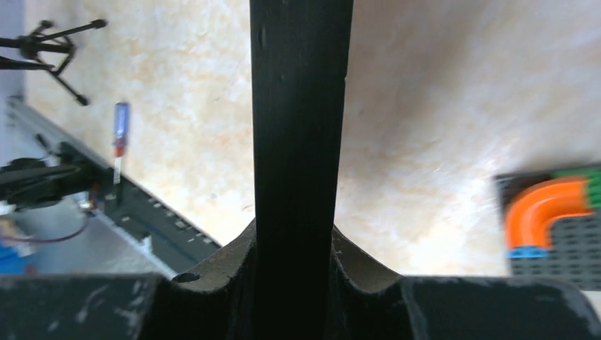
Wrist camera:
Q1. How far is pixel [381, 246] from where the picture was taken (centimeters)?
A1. 40.4

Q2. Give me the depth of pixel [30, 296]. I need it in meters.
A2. 0.032

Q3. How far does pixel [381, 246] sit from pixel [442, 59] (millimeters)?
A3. 236

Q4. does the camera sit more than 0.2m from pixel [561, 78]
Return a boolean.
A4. true

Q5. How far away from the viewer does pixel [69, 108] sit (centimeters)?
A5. 63.5

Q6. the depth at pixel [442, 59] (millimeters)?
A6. 327

